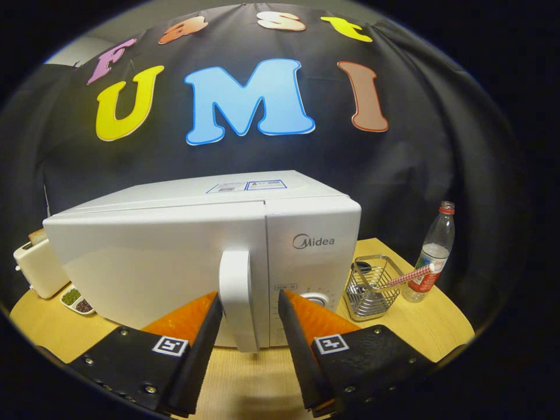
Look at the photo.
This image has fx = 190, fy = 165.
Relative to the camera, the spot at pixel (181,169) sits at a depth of 18in.
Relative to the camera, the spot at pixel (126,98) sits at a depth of 14in.
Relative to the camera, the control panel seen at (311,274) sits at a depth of 5in.
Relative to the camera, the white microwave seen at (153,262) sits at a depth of 5in.
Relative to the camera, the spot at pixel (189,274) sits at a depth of 5in.
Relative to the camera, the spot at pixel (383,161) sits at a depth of 19in.
